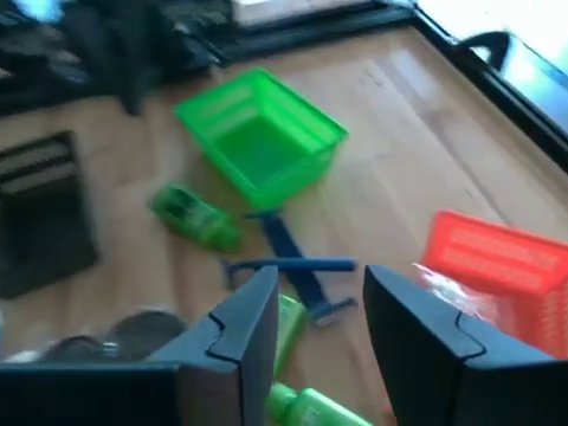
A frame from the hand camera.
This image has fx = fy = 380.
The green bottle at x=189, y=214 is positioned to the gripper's left.
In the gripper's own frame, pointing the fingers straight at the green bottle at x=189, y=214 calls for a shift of 10 centimetres left and 7 centimetres down.
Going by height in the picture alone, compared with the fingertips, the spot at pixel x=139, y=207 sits higher.
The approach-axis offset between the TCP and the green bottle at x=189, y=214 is 23 centimetres.
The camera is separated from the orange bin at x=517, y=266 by 30 centimetres.
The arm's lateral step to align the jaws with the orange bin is 17 centimetres right.
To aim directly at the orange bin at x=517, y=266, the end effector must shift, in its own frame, down.
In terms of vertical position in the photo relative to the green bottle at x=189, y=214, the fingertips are further down.
